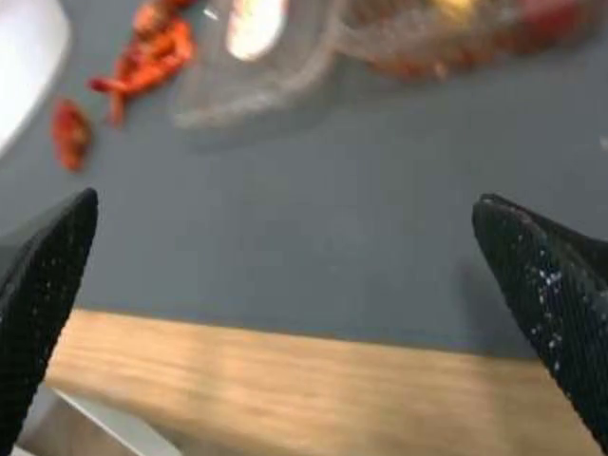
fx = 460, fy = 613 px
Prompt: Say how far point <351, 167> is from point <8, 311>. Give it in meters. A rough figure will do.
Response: I'd say 0.16 meters.

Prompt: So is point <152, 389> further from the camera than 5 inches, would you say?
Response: yes

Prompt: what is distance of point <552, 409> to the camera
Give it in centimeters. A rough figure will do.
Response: It's 14 centimeters away.

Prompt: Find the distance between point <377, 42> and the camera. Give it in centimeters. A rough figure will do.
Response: Roughly 21 centimeters from the viewpoint.

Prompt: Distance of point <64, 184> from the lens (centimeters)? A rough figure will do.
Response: It's about 35 centimeters away.

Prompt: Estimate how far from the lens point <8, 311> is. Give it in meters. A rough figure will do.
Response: It's 0.08 meters away.

